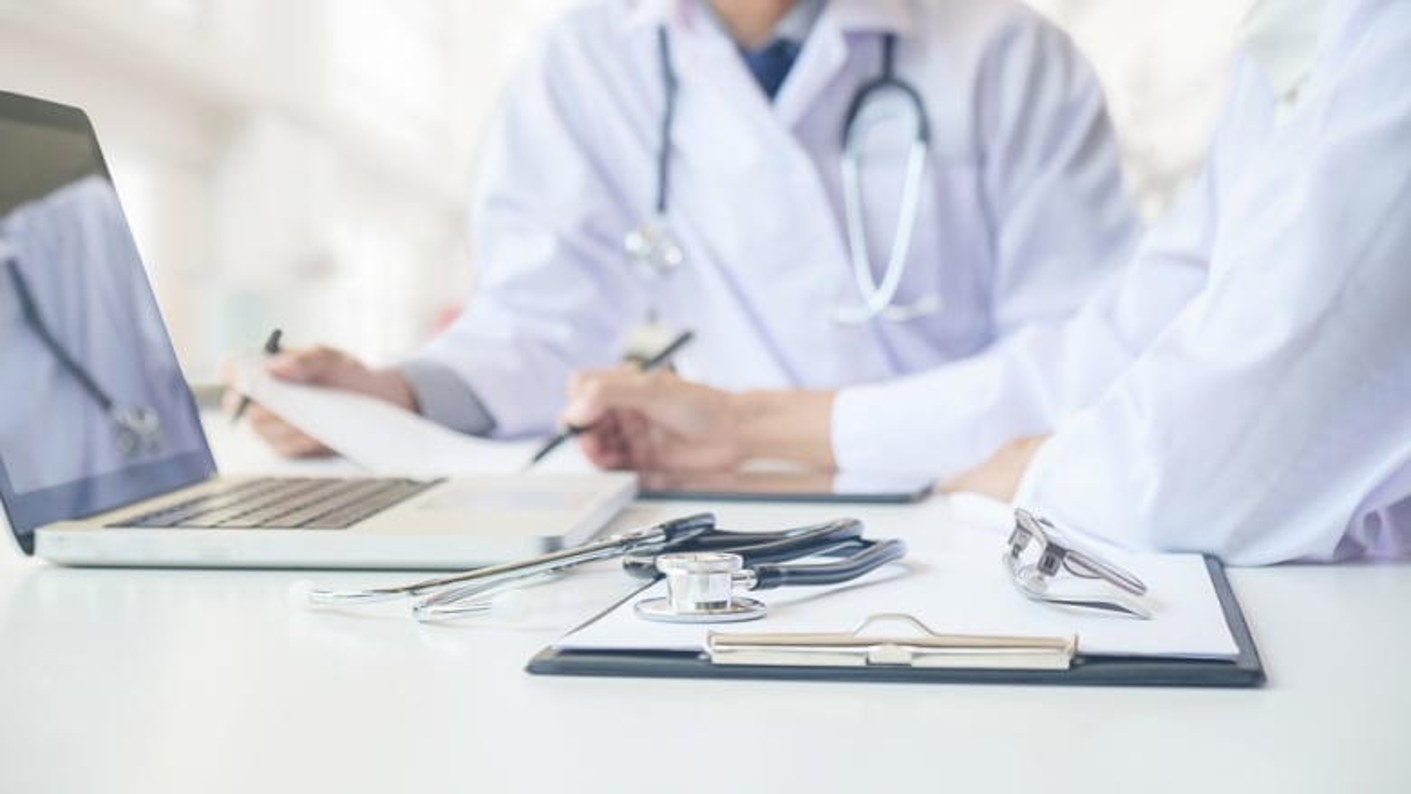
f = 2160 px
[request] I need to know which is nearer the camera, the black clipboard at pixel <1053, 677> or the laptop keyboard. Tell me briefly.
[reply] That would be the black clipboard.
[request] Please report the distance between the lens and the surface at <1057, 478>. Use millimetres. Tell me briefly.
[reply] About 890 millimeters from the camera.
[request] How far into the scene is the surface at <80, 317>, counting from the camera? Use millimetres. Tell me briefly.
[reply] Maybe 941 millimeters.
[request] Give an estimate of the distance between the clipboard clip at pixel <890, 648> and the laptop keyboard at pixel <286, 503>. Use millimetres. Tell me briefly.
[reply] Estimated: 399 millimeters.
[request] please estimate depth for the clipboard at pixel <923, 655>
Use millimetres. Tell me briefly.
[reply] Roughly 644 millimeters from the viewpoint.
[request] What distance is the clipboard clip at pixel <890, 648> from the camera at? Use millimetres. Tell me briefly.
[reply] Maybe 643 millimeters.
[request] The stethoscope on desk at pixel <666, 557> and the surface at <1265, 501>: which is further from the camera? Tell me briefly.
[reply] The more distant is the surface at <1265, 501>.
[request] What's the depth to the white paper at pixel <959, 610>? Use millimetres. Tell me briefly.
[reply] I'd estimate 710 millimeters.
